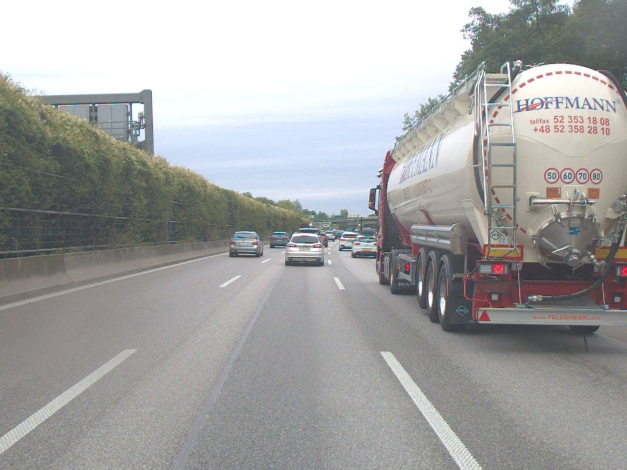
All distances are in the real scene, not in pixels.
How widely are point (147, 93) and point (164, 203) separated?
6611 millimetres

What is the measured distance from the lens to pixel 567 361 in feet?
32.5

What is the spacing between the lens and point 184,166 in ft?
151

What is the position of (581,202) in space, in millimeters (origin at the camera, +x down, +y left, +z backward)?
(-367, -3204, -9650)

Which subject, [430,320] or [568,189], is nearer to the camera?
[568,189]

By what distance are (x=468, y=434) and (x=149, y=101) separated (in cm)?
3721

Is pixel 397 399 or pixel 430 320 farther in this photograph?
pixel 430 320

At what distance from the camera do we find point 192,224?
47728 mm

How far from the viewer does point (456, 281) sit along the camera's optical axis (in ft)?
40.6

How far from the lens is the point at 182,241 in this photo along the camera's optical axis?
144 ft

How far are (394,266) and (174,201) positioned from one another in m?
23.3

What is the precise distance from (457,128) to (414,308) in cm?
508

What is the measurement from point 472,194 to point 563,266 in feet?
6.68

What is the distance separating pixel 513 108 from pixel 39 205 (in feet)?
50.3

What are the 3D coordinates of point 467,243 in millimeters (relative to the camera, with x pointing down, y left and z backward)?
(111, -2167, -11350)

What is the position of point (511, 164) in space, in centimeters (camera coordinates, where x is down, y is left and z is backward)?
(-82, -242, -988)

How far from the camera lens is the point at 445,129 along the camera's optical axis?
48.8 feet

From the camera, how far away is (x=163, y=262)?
114 ft

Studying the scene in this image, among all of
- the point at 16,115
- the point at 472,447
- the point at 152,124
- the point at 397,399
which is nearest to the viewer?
the point at 472,447

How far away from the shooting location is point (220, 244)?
56306 millimetres

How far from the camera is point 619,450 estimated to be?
230 inches

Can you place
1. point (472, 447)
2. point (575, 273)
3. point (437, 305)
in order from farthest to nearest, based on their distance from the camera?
point (437, 305), point (575, 273), point (472, 447)
